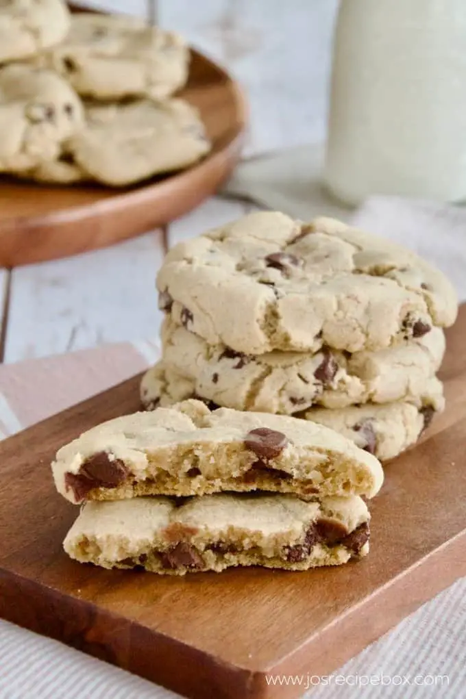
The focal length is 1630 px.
Q: How much distance separates the camera from the cookie half showing crumb at x=211, y=456 in cm? Number only.
A: 42.8
Q: Tell me how far into the scene the chocolate chip at x=96, y=474 sits, measured from the camera. Give it in cm. Number only.
A: 42.7
Q: How far does the surface at x=27, y=489 lie from the point of view of this shot in cm? Number only.
A: 46.5
Q: Estimate depth: the surface at x=330, y=473. Give it in cm. Number only.
A: 43.0
